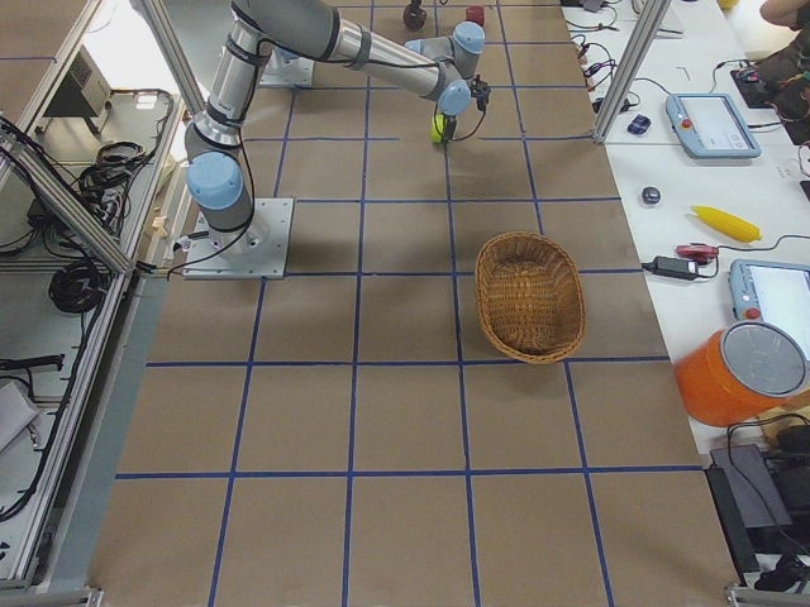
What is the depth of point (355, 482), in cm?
93.6
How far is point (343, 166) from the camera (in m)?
1.366
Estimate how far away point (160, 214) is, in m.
2.308
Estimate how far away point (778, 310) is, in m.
1.171
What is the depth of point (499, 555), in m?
0.871
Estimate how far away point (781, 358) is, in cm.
91.9
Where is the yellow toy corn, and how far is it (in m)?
(737, 229), 1.297 m
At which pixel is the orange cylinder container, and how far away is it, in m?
(742, 371), 0.911 m
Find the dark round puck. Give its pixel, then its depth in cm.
(649, 195), 138.5 cm
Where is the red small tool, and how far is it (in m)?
(697, 252), 1.272 m
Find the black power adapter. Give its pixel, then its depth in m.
(670, 266), 1.258 m
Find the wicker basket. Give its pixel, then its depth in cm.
(530, 290), 113.3 cm
